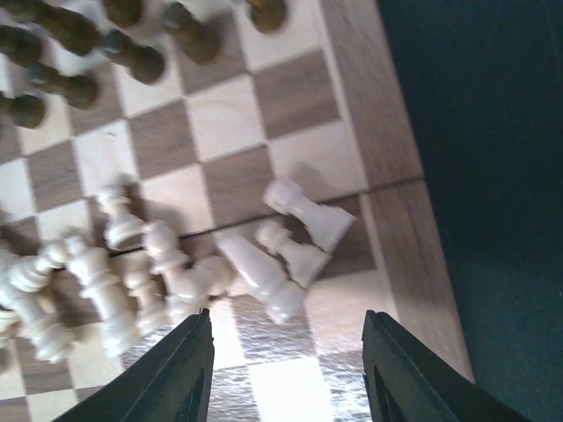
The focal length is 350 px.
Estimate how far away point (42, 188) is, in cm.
16.7
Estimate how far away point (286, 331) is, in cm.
13.9
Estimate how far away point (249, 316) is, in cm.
14.3
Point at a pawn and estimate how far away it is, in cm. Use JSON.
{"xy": [79, 90], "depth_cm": 15.0}
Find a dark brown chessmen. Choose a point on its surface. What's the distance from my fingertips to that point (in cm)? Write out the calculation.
Where the fingertips would meet: at (287, 331), depth ≈ 9.6 cm
Dark brown chessmen: at (143, 61), depth ≈ 13.8 cm
Ahead = object depth - fingertip depth = 13.8 - 9.6 = 4.2 cm
Right of the fingertips ≈ -5.7 cm
Down from the fingertips ≈ -9.4 cm
Distance = √(ahead² + right² + down²) = √(4.2² + (-5.7)² + (-9.4)²) = 11.8 cm
